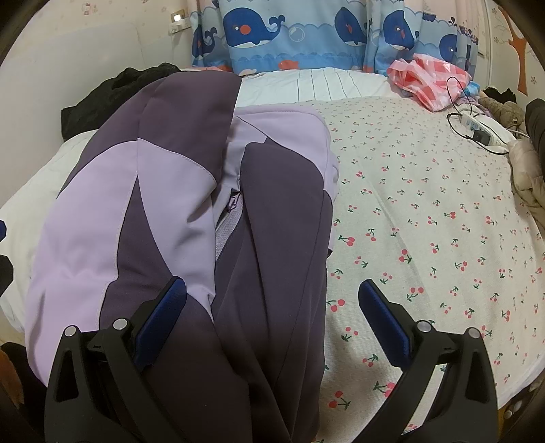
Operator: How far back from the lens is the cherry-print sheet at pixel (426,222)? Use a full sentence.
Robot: Along the camera's viewing axis, the cherry-print sheet at pixel (426,222) is 205 mm out.
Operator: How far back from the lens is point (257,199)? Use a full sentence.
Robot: Along the camera's viewing axis, point (257,199) is 124 mm out.
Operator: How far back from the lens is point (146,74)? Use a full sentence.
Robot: Along the camera's viewing axis, point (146,74) is 498 mm out.
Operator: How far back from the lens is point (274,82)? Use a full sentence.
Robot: Along the camera's viewing axis, point (274,82) is 684 mm out.
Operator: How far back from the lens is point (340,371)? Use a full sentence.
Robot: Along the camera's viewing axis, point (340,371) is 121 mm out.
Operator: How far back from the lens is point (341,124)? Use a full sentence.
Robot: Along the camera's viewing axis, point (341,124) is 410 mm out.
